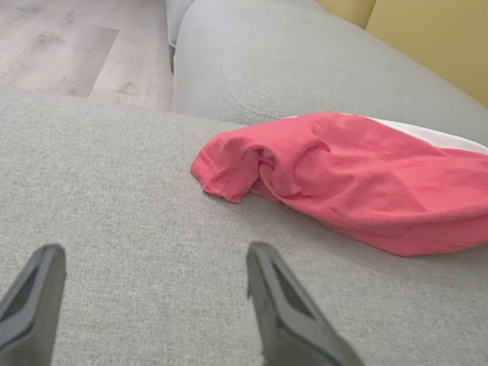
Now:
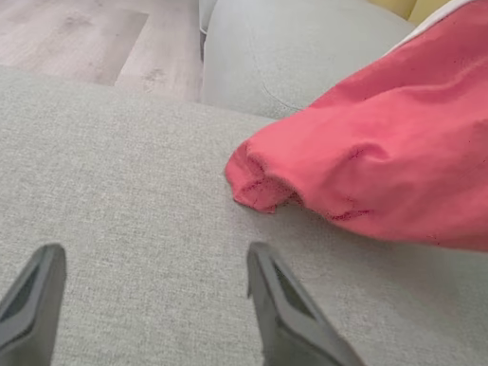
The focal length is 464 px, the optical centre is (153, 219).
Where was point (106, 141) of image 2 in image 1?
[88, 147]
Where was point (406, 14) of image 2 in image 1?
[363, 24]
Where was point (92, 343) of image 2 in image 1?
[87, 315]
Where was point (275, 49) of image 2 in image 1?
[240, 60]
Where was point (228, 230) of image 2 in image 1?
[200, 219]
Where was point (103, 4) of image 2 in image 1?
[74, 20]
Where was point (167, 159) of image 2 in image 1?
[143, 161]
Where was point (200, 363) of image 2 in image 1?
[180, 327]
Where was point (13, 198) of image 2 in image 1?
[8, 198]
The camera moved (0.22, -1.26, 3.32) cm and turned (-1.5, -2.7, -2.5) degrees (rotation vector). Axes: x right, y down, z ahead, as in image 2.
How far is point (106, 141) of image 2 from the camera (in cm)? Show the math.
In image 1: (88, 147)
Lens distortion: small
Corrected for the turn = (88, 147) rotated by (1.5, 2.7, 2.5) degrees = (113, 133)
Disparity in y = 133 - 141 = -8 px, too small to triangulate
Depth by eye ≈ 32.5 cm
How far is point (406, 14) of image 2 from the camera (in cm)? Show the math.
In image 1: (363, 24)
Lens distortion: small
Corrected for the turn = (363, 24) rotated by (1.5, 2.7, 2.5) degrees = (401, 15)
Disparity in x = 401 - 406 = -5 px, too small to triangulate
Depth by eye ≈ 151.1 cm
